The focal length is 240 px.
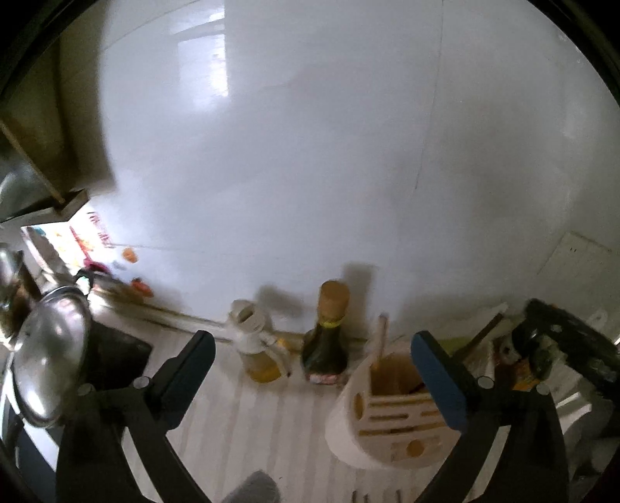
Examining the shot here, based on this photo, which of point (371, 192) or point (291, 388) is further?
point (291, 388)

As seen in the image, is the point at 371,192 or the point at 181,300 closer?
the point at 371,192

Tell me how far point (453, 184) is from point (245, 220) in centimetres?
21.2

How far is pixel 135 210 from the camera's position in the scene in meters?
0.243

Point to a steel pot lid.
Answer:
(48, 355)

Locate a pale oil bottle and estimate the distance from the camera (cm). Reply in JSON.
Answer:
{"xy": [257, 344], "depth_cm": 28.6}

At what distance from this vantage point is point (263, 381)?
372 mm

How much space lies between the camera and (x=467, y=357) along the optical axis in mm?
279

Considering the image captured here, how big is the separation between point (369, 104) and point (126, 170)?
26.8 cm

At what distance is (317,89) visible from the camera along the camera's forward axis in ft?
0.477

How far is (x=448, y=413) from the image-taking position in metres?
0.063

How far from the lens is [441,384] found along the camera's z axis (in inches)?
2.86

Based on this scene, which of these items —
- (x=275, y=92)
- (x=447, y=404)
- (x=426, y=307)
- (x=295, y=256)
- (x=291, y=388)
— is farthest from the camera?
(x=291, y=388)

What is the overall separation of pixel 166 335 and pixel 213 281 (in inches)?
9.10

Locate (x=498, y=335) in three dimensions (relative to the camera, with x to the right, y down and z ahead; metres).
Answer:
(0.328, 0.128, 0.311)

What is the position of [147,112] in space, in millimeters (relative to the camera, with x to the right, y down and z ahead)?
(-161, -147, 154)

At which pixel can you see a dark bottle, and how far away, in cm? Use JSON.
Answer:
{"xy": [328, 336], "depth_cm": 27.6}

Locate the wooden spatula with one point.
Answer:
[380,341]

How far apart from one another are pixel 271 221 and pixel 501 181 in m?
0.242

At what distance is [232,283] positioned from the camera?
0.321 meters

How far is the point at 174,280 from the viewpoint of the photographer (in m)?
0.339

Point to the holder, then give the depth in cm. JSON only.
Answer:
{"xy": [382, 421], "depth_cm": 17.5}
